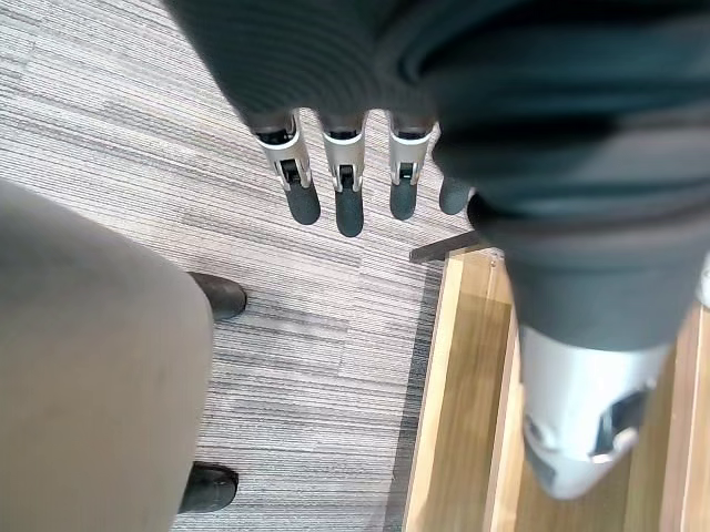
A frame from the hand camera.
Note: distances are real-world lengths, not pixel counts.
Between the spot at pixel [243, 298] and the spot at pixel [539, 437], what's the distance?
470 mm
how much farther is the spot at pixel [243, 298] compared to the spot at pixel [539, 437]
417 mm
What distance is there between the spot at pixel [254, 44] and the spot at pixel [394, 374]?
572 mm
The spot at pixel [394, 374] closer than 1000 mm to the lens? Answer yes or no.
yes
